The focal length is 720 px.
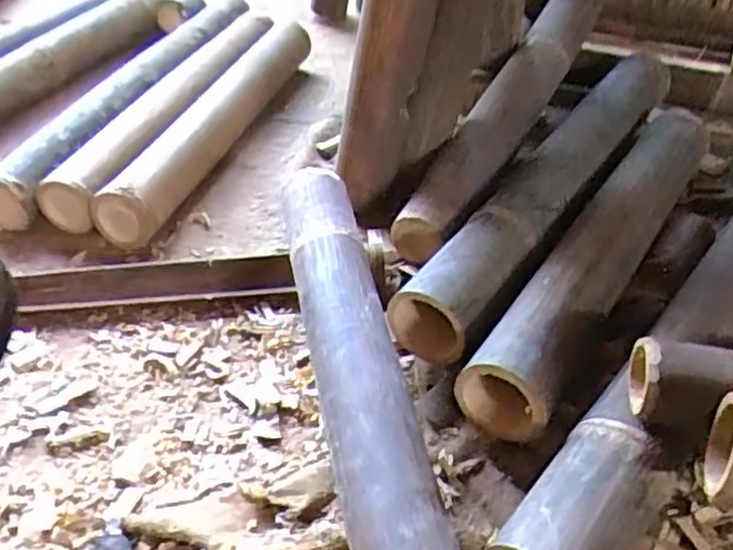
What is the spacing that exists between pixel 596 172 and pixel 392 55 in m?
0.262

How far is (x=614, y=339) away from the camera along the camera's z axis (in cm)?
67.1

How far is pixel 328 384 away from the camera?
1.717 feet

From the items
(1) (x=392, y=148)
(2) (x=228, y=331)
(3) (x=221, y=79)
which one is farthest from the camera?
(3) (x=221, y=79)

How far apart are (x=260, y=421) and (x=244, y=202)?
32.8 centimetres

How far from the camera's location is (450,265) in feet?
2.153

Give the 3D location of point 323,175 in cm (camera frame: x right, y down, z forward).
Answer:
(-4.1, -9.4, 68.8)

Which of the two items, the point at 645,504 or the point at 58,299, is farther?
the point at 58,299

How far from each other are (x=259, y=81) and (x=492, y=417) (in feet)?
2.084

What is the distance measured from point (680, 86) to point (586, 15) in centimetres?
16.8

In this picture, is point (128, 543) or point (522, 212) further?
point (522, 212)

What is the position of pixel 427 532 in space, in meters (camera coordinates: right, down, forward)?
(0.036, 0.152, 0.427)

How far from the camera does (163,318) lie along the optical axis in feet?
2.369

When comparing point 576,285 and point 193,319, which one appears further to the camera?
point 193,319

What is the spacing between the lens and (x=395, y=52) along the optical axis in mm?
735

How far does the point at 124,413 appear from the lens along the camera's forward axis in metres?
0.636

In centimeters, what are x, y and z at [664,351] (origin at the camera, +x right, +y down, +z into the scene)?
(20.1, 5.1, 49.0)

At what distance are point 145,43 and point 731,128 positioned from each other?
0.830 metres

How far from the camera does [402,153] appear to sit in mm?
821

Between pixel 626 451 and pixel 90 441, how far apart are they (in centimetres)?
43.1

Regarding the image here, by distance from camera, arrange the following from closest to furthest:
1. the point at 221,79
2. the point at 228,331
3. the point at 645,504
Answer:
1. the point at 645,504
2. the point at 228,331
3. the point at 221,79

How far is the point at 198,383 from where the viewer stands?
0.663m

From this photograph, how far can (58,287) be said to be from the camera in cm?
73.1
